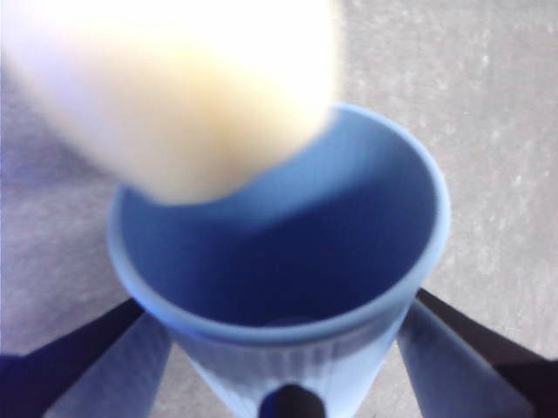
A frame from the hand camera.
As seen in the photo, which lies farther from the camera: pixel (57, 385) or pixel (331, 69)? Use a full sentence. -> Out of pixel (57, 385) and pixel (331, 69), the one further from the camera is pixel (331, 69).
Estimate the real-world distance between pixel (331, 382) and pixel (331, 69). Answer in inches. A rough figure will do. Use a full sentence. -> The actual distance between pixel (331, 382) and pixel (331, 69) is close to 7 inches.
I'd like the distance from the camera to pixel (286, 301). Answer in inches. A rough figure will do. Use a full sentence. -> The camera is separated from pixel (286, 301) by 7 inches.
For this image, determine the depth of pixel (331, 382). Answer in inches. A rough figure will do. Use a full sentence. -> The distance from the camera to pixel (331, 382) is 3 inches.
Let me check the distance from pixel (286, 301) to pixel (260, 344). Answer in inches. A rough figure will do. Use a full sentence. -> The estimated distance from pixel (260, 344) to pixel (286, 301) is 4 inches.
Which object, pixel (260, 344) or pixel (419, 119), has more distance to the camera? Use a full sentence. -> Between pixel (260, 344) and pixel (419, 119), the one lying at greater depth is pixel (419, 119).
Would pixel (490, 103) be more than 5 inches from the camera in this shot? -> yes
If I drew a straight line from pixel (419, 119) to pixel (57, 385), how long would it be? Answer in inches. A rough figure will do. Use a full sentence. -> The estimated distance from pixel (57, 385) to pixel (419, 119) is 10 inches.
